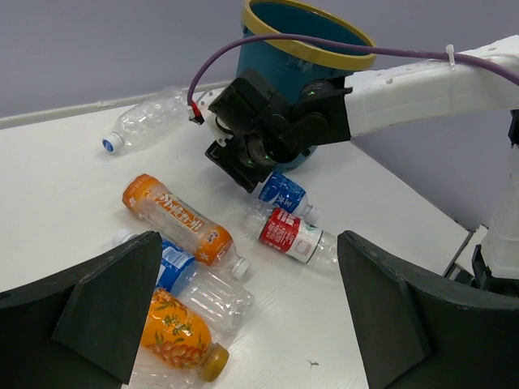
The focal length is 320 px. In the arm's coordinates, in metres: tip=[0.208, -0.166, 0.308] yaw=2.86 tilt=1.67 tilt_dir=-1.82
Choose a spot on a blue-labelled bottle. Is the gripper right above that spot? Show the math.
Blue-labelled bottle: at (212, 295)
Going straight down, the gripper lands: below the picture
Error right in the picture ~ 0.014 m
Error up in the picture ~ 0.114 m
Picture right, in the arm's axes = (cos(yaw), sin(yaw)) = (cos(2.86), sin(2.86)) = (-0.961, 0.278)
Picture up, in the arm's axes = (-sin(yaw), cos(yaw)) = (-0.278, -0.961)
Move = error right * picture right + error up * picture up = 0.014 * (-0.961, 0.278) + 0.114 * (-0.278, -0.961) = (-0.045, -0.106) m
Target = tip + move = (0.208, -0.166) + (-0.045, -0.106) = (0.163, -0.272) m
Distance to move = sqrt((-0.045)**2 + (-0.106)**2) = 0.115 m
Lined up (within 0.02 m)? 0.115 >= 0.02, so no
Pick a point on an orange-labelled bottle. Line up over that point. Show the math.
Orange-labelled bottle: at (147, 196)
Going straight down, the gripper lands: below the picture
Error right in the picture ~ -0.101 m
Error up in the picture ~ 0.239 m
Picture right, in the arm's axes = (cos(yaw), sin(yaw)) = (cos(2.86), sin(2.86)) = (-0.961, 0.278)
Picture up, in the arm's axes = (-sin(yaw), cos(yaw)) = (-0.278, -0.961)
Move = error right * picture right + error up * picture up = -0.101 * (-0.961, 0.278) + 0.239 * (-0.278, -0.961) = (0.031, -0.258) m
Target = tip + move = (0.208, -0.166) + (0.031, -0.258) = (0.239, -0.424) m
Distance to move = sqrt(0.031**2 + (-0.258)**2) = 0.260 m
Already lined up (within 0.02 m)? 0.260 >= 0.02, so no
